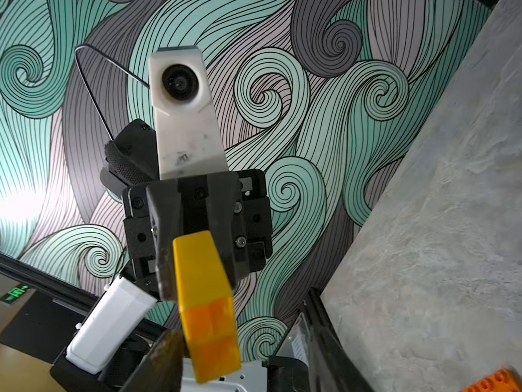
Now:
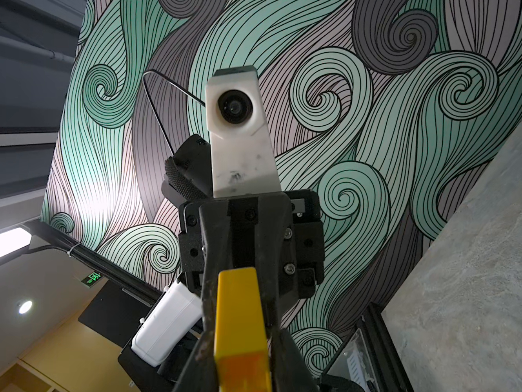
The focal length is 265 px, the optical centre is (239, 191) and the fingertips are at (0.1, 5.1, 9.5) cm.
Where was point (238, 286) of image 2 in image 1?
[196, 247]
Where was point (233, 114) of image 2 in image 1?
[179, 91]
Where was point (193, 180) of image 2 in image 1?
[137, 164]
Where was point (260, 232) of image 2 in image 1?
[211, 203]
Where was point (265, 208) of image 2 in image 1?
[215, 183]
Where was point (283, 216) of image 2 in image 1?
[233, 190]
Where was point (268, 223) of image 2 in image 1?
[219, 196]
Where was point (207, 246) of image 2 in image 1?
[158, 221]
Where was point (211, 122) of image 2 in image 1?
[156, 98]
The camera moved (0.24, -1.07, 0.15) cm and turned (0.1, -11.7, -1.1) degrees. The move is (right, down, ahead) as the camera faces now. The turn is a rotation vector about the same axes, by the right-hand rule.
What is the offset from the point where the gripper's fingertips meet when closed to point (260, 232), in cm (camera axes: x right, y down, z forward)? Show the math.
Match in image 1: (211, 203)
Lens distortion: small, but non-square pixels can throw off triangulation
Depth ≈ 14.9 cm
Right of the camera ≈ 1.2 cm
Down from the camera ≈ 2.1 cm
Offset = (right, down, depth) - fingertips = (1.2, 2.1, 14.9) - (0.1, 5.1, 9.5) = (1.1, -3.0, 5.4) cm
If I closed now, would that point be between the fingertips? no
